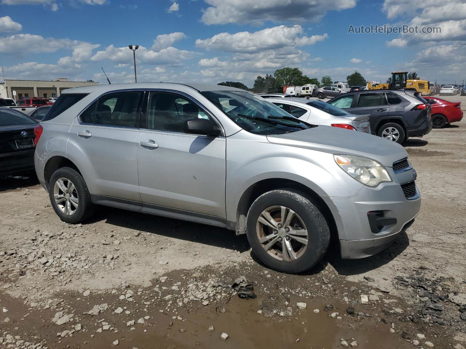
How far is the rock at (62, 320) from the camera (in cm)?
322.3
